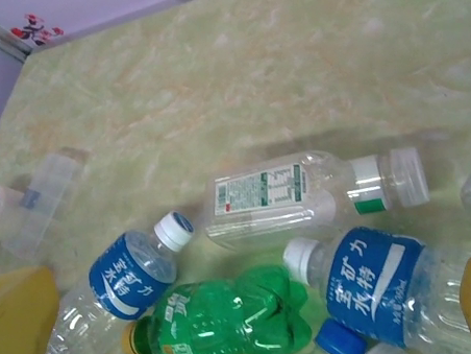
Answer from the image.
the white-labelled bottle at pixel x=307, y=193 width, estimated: 0.06 m
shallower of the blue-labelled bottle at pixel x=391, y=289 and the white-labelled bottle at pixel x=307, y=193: the blue-labelled bottle
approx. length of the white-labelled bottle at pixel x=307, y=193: 0.16 m
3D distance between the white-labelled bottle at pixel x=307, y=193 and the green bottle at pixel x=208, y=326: 0.11 m
